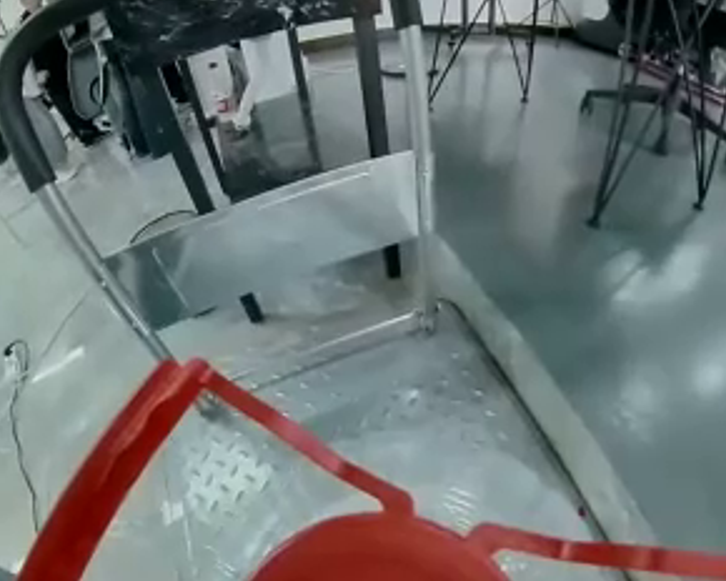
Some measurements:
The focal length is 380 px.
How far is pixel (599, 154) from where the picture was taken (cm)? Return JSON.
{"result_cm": 113.9}
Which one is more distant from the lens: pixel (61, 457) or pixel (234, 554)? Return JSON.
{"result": "pixel (61, 457)"}
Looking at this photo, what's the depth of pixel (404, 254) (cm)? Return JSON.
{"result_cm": 115.6}
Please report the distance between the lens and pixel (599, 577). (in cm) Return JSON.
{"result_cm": 38.8}
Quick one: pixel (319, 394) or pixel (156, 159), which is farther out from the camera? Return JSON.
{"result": "pixel (156, 159)"}
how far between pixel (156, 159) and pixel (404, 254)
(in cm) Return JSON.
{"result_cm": 212.3}
